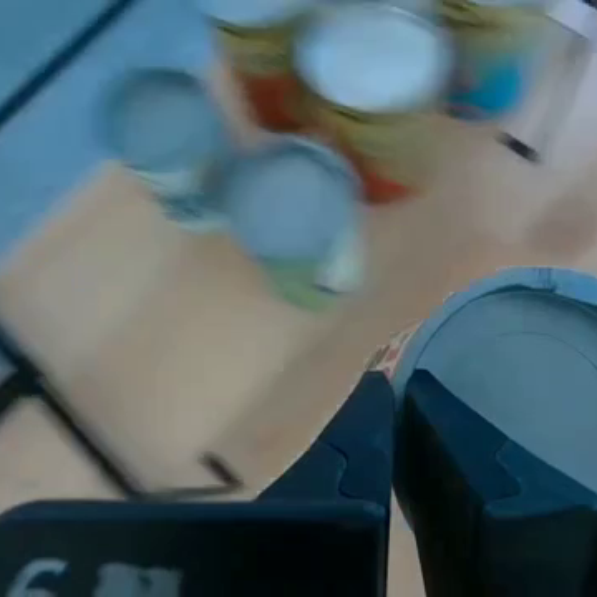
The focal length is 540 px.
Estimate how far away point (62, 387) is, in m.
0.32
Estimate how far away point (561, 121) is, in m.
0.51
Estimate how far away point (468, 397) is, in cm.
11.4
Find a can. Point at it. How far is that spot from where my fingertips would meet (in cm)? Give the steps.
Where the fingertips would meet: at (391, 397), depth ≈ 11.0 cm
Can: at (372, 48), depth ≈ 26.0 cm
Forward = object depth - fingertip depth = 26.0 - 11.0 = 15.0 cm
Right of the fingertips ≈ 0.5 cm
Down from the fingertips ≈ -14.3 cm
Straight-line distance = sqrt(forward^2 + right^2 + down^2) = sqrt(15.0^2 + 0.5^2 + (-14.3)^2) = 20.7 cm
